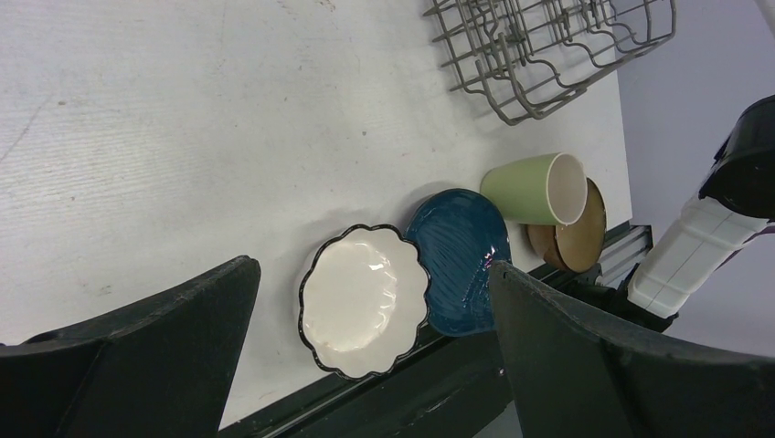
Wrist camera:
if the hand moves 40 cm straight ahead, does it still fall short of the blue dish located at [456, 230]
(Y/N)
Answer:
N
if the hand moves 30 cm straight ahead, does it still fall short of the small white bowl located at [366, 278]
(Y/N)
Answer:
N
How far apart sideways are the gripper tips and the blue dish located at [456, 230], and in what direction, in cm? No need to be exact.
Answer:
8 cm right
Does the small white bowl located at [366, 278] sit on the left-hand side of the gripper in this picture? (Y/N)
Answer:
Y
